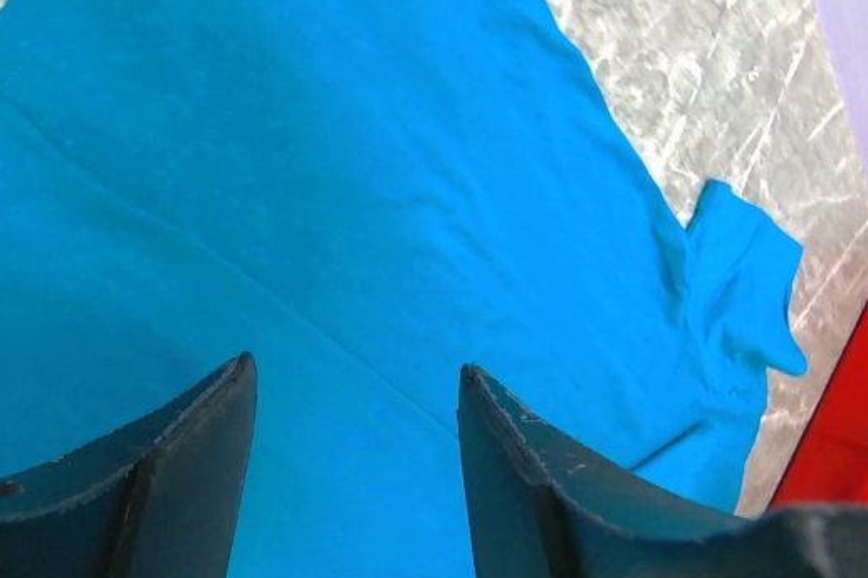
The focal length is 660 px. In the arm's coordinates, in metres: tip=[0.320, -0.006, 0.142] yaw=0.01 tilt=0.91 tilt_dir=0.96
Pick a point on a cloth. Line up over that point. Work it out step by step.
Cloth: at (301, 130)
Spot straight below the gripper: (167, 292)
Error right in the picture ≈ 0.057 m
Error up in the picture ≈ 0.062 m
Picture right, in the arm's axes = (cos(yaw), sin(yaw)) = (cos(0.01), sin(0.01)) = (1.000, 0.010)
Picture up, in the arm's axes = (-sin(yaw), cos(yaw)) = (-0.010, 1.000)
Move = error right × picture right + error up × picture up = 0.057 × (1.000, 0.010) + 0.062 × (-0.010, 1.000) = (0.056, 0.063) m
Target = tip + move = (0.320, -0.006) + (0.056, 0.063) = (0.376, 0.057) m
Length of the move = √(0.056² + 0.063²) = 0.084 m
Lined up before moving (within 0.02 m)? 0.084 ≥ 0.02, so no
